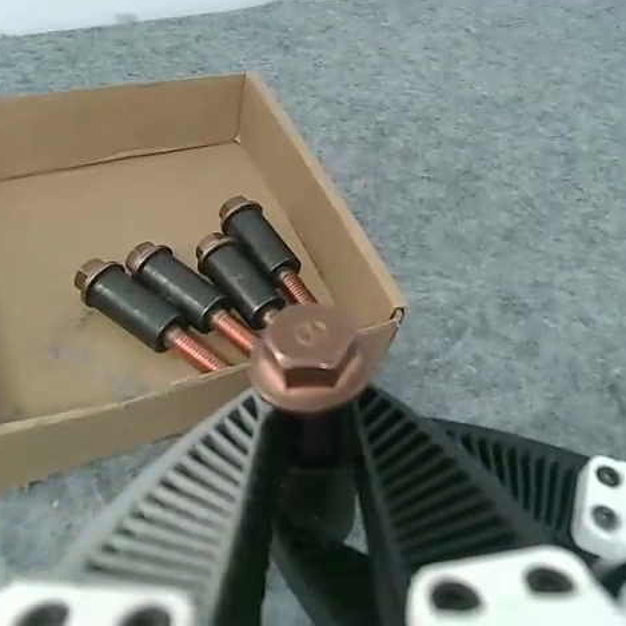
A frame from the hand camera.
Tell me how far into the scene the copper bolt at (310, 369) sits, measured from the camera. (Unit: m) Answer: Somewhere near 0.109 m.
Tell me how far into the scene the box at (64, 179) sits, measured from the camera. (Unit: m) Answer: Somewhere near 0.316 m.
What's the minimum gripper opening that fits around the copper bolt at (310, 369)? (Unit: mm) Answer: My estimate is 21 mm.
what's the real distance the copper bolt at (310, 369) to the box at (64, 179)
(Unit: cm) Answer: The distance is about 26.6 cm.
